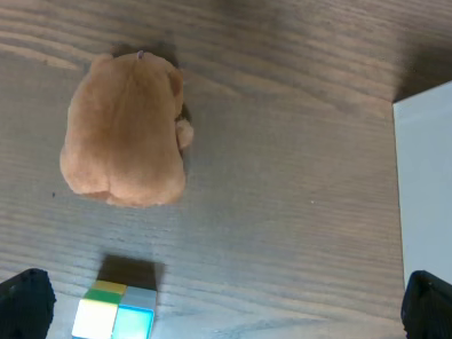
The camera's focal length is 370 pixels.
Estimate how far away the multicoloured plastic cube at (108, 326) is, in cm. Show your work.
Actual span ≈ 5.0 cm
Edges: (75, 320), (148, 333)
Span in pixels = √((148 − 75)² + (333 − 320)²) = 74 px
Depth = focal length × actual span ÷ span in pixels = 370 × 5.0 ÷ 74 = 25.0 cm
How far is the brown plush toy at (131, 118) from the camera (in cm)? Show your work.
Actual span ≈ 10.4 cm
Edges: (117, 204), (142, 51)
Span in pixels = √((142 − 117)² + (204 − 51)²) = 155 px
Depth = focal length × actual span ÷ span in pixels = 370 × 10.4 ÷ 155 = 24.8 cm
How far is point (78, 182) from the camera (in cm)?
24.1
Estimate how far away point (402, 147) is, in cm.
32.8
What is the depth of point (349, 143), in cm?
33.2
